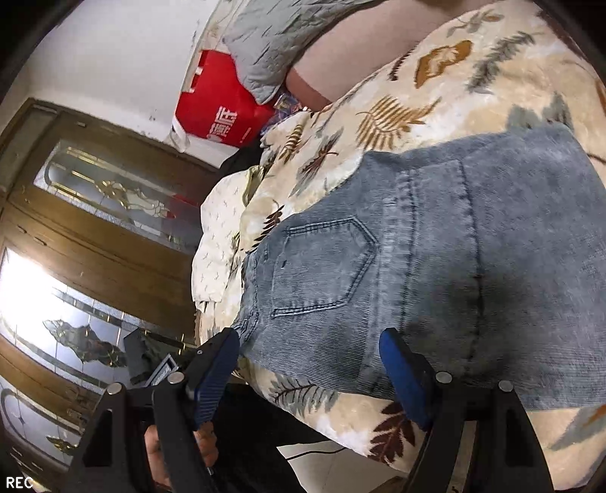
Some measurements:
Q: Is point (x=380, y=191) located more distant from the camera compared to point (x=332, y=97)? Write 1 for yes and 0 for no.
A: 0
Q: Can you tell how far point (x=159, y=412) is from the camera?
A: Roughly 2.1 inches
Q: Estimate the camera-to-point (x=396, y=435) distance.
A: Roughly 5.2 inches
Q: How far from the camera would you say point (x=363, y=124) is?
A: Roughly 13.0 inches
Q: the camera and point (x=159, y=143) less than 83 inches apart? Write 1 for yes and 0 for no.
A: 1
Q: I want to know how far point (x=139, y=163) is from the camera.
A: Roughly 39.7 inches
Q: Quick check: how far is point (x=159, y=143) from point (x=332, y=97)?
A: Roughly 45.3 inches
